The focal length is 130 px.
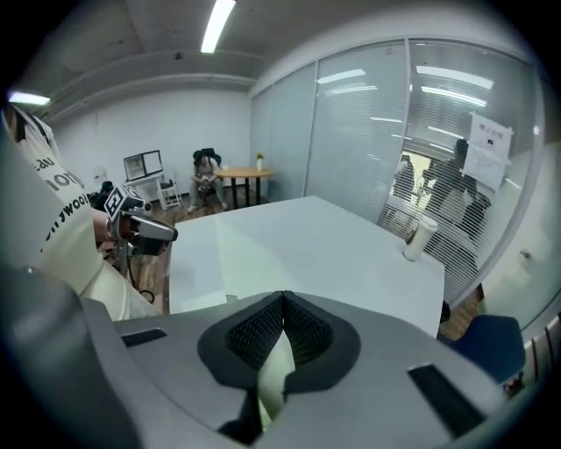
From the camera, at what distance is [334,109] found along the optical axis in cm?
108.6

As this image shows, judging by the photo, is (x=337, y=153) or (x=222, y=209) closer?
(x=337, y=153)

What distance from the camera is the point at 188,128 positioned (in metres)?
2.177

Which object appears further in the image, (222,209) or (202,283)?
(222,209)

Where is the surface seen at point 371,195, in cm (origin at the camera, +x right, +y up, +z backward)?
(82.6, 29.1, -111.1)

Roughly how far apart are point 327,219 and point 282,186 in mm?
1726

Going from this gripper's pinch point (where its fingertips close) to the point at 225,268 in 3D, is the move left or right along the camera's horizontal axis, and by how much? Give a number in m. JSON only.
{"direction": "left", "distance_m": 0.177}

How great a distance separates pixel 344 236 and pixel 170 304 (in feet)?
2.250

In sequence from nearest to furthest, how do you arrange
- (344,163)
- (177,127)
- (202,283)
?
(202,283), (344,163), (177,127)

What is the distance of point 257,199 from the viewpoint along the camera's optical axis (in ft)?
7.345

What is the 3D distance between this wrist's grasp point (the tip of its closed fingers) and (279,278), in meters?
0.291

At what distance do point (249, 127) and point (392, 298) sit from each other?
3.816 metres

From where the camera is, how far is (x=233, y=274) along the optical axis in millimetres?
374

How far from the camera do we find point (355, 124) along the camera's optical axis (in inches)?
38.87

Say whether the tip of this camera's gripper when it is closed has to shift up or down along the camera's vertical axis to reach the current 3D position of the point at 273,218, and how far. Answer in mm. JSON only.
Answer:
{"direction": "up", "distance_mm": 89}

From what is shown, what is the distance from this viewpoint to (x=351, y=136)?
3.501 ft

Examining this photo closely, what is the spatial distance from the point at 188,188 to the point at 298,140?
2823mm

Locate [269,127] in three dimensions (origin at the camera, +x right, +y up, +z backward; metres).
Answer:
(-0.266, 1.818, -2.124)

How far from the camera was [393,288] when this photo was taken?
1.107 feet

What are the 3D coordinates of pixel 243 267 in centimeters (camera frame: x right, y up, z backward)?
(-12.9, -13.4, -40.1)

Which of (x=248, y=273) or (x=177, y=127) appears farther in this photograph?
(x=177, y=127)

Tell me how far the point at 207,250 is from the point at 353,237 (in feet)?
2.059

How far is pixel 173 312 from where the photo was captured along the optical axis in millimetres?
243

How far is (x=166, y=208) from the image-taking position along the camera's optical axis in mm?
2285

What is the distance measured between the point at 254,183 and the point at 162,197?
6.837ft

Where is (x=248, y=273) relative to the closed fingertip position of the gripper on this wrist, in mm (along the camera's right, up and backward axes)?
(-101, -92, -279)

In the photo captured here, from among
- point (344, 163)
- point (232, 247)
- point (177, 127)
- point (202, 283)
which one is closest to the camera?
point (202, 283)
